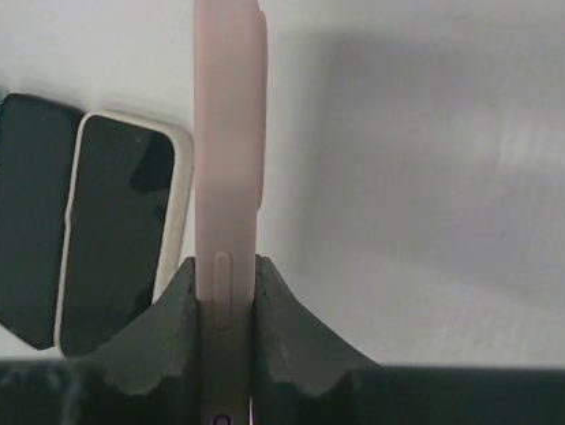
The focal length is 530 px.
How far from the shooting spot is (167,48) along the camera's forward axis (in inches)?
10.32

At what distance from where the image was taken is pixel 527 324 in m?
0.19

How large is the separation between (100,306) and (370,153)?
0.559 feet

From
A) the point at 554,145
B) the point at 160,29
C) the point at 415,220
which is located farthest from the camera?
the point at 160,29

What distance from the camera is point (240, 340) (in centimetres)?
10.6

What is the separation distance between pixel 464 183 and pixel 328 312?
0.08m

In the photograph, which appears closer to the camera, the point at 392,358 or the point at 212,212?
the point at 212,212

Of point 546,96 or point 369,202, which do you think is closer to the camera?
point 546,96

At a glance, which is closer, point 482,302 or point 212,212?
point 212,212

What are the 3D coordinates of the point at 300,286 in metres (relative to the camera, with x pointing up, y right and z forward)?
(-0.032, 0.008, 0.236)

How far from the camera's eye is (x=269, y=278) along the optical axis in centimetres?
12.3

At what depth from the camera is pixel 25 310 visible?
1.054ft

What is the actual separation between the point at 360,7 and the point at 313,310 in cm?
12.7

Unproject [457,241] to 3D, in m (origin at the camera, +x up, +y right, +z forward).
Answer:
(-0.010, 0.064, 0.202)

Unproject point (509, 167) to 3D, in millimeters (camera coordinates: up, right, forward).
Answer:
(16, 78, 192)

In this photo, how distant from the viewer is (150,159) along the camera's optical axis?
0.851ft

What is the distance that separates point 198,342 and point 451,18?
0.16 metres

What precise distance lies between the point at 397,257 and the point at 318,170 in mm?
48

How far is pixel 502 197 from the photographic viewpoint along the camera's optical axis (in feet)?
0.64

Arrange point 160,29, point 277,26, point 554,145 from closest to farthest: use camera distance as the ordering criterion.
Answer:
point 554,145 → point 277,26 → point 160,29

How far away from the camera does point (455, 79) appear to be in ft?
0.65

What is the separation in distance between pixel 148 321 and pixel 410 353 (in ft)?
0.47

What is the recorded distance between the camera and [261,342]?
0.09 meters
